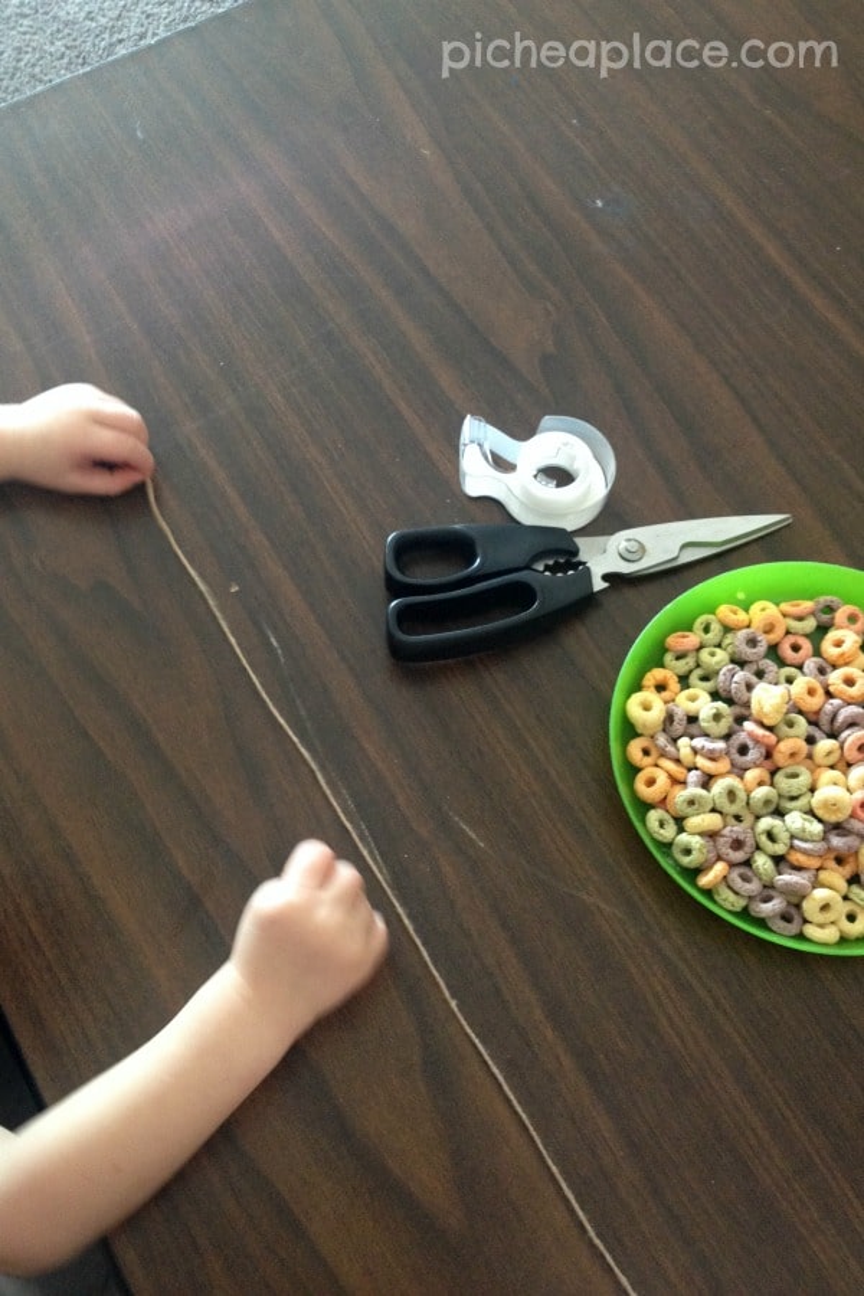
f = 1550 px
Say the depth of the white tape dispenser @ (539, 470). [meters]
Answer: 0.785 m
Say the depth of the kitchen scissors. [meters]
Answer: 0.751 m
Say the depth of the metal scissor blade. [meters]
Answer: 0.770 m
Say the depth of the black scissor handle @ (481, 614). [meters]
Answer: 0.765 m
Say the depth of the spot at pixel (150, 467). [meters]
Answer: 0.766 m
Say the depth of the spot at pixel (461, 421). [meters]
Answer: 0.792 m
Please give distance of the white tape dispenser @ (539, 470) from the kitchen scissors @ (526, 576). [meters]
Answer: 0.065 m
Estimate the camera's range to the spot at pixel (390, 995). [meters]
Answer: 0.681 m
